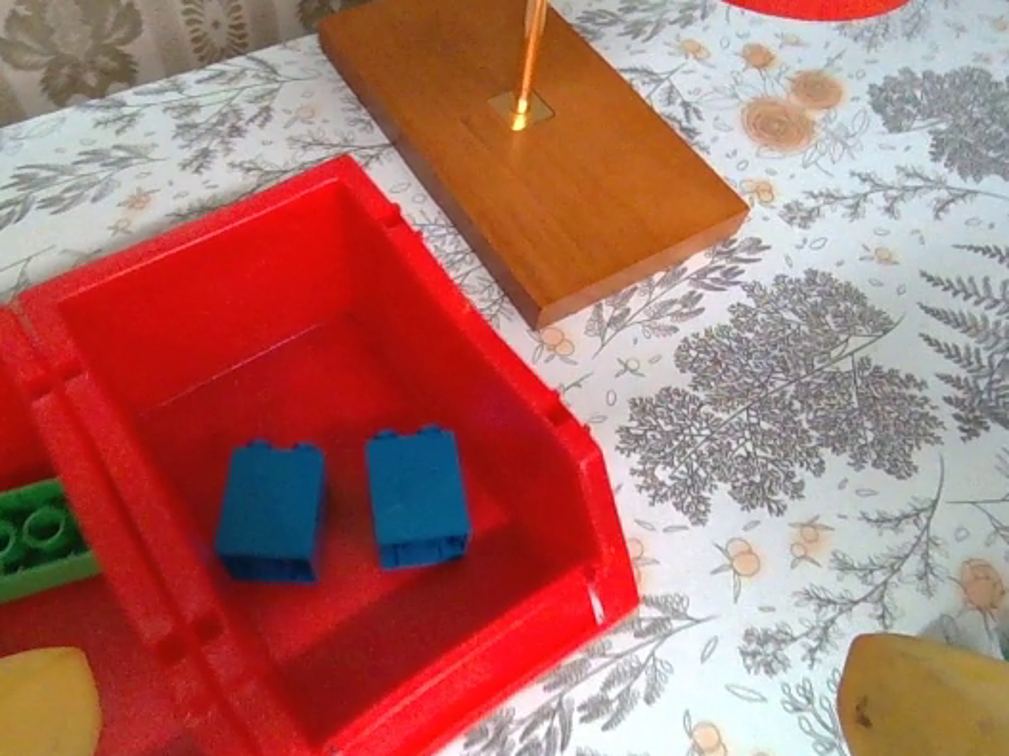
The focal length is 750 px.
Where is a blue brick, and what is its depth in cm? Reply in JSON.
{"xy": [422, 529], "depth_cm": 24.8}
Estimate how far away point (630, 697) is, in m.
0.259
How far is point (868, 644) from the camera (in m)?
0.088
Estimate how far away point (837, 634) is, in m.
0.274
